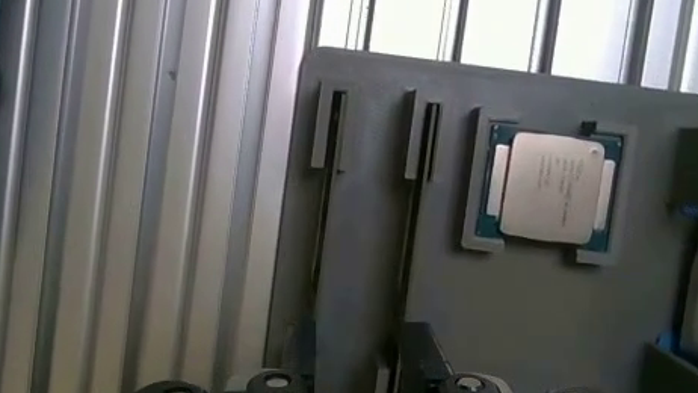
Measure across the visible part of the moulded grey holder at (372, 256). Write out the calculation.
Real span ≈ 17.2 cm
Edges: (277, 262), (674, 312)
Span in pixels = √((674 − 277)² + (312 − 262)²) = 400 px
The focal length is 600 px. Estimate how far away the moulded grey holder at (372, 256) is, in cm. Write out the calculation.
Distance from the camera = focal length × real span ÷ span in pixels = 600 × 17.2 ÷ 400 = 25.8 cm
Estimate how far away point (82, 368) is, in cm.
26.4
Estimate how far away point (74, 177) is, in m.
0.261
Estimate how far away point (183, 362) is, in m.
0.264
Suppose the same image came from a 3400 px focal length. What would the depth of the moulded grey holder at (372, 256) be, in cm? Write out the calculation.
Distance from the camera = focal length × real span ÷ span in pixels = 3400 × 17.2 ÷ 400 = 146.2 cm
